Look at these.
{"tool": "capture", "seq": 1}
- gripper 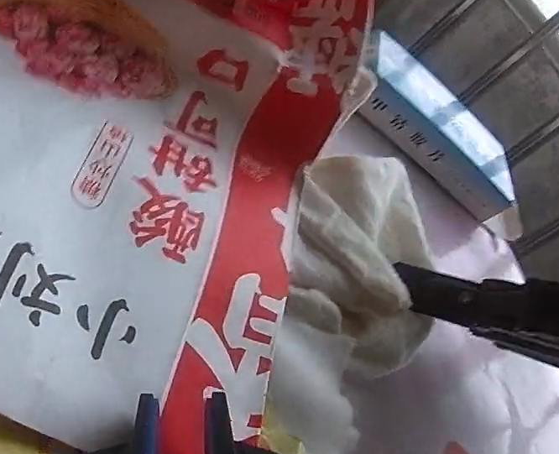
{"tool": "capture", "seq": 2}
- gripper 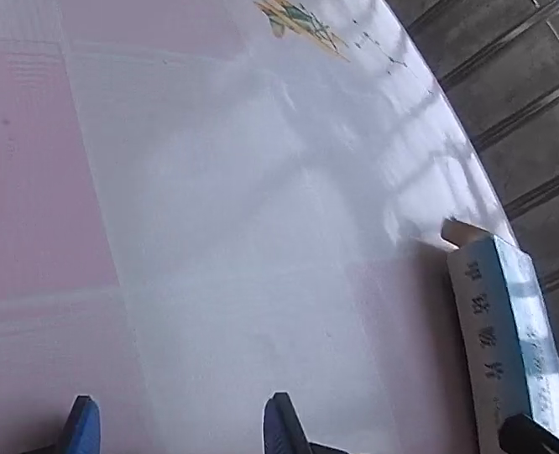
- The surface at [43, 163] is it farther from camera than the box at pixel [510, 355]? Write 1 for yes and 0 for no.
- 0
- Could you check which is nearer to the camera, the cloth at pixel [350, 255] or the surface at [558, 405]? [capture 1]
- the cloth at pixel [350, 255]
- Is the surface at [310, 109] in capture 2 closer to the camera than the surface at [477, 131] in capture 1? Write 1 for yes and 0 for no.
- 1
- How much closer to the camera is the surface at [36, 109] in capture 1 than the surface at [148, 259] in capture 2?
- 2.6 centimeters
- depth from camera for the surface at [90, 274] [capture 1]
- 12.4 centimeters
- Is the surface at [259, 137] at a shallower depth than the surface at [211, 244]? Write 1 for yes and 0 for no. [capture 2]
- 0
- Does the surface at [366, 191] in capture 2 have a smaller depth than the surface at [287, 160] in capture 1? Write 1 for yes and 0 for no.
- 0
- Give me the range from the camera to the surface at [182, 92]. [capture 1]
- 17.0 centimeters
